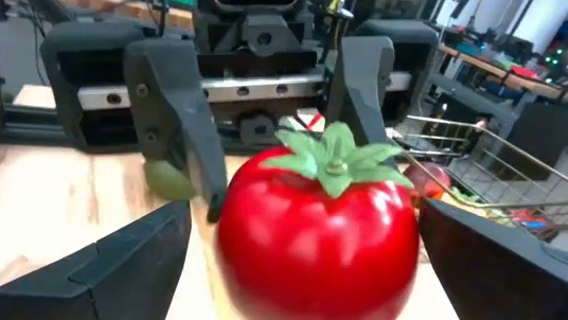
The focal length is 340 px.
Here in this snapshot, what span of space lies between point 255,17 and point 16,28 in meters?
1.544

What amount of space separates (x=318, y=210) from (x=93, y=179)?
15.53 inches

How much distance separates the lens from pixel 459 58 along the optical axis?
11.414 ft

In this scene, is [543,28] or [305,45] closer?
[305,45]

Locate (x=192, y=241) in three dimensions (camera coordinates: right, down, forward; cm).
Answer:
(-9.8, 8.7, 36.7)

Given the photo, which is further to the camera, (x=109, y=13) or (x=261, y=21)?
(x=109, y=13)

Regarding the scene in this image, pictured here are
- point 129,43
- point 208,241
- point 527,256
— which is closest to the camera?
point 527,256

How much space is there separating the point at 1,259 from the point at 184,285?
155mm

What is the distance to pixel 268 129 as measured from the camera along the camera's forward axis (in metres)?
0.191

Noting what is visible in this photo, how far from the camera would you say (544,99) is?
2941mm

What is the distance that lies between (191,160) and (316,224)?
60 millimetres

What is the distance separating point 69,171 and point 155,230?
0.396 meters

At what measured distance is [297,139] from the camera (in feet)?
0.366

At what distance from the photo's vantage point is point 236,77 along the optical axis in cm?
17.4

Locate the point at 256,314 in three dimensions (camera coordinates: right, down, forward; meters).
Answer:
(-0.007, 0.042, 0.093)

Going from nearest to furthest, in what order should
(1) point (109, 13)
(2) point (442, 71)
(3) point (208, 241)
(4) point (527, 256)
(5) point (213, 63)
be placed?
(4) point (527, 256)
(5) point (213, 63)
(3) point (208, 241)
(1) point (109, 13)
(2) point (442, 71)

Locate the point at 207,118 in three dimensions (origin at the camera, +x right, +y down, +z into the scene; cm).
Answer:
(-2.8, -1.6, 12.7)

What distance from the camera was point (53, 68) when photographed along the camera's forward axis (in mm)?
139

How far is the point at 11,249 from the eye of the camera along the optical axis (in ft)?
0.979

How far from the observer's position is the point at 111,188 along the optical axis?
15.84 inches

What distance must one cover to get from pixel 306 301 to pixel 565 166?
4.780 m

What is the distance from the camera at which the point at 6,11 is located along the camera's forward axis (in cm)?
125.3

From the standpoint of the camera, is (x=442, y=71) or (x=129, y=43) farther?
(x=442, y=71)
